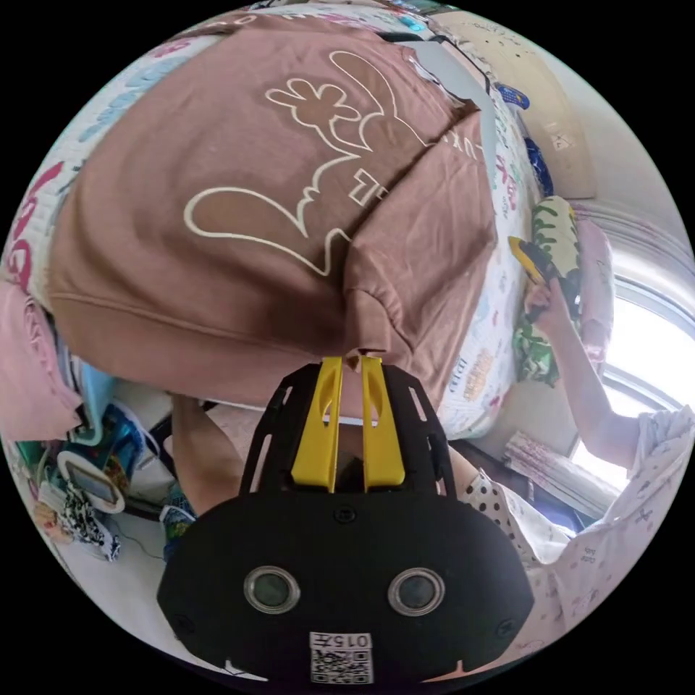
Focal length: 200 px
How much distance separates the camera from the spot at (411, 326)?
30.2cm
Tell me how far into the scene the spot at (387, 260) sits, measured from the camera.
24.9cm
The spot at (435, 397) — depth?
43.6cm
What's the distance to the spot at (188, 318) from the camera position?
14.6cm
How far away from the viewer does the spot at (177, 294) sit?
13.5cm
